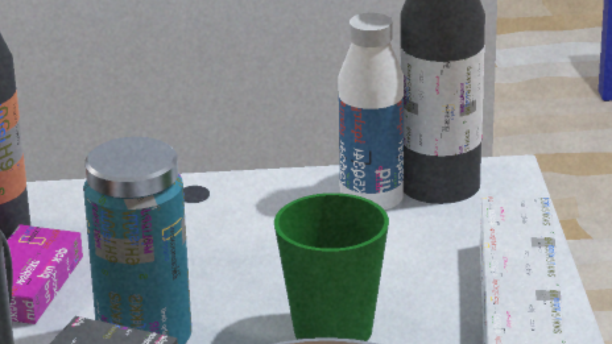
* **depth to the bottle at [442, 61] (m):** 1.35
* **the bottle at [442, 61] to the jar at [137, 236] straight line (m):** 0.29
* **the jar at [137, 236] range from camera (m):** 1.19
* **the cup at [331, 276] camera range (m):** 1.21
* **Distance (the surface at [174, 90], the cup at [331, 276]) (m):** 0.53
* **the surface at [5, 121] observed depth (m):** 1.32
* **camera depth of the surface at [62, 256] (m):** 1.32
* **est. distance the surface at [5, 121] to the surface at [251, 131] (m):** 0.44
